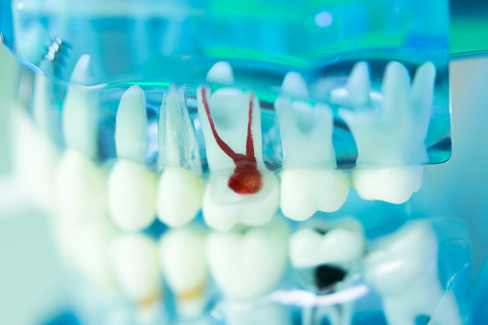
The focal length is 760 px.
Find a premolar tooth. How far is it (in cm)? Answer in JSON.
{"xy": [131, 166], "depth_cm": 11.5}
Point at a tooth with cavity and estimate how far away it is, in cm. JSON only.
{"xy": [235, 161], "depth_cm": 11.0}
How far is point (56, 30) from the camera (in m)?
0.106
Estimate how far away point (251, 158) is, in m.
0.110
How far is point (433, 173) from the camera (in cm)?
11.8
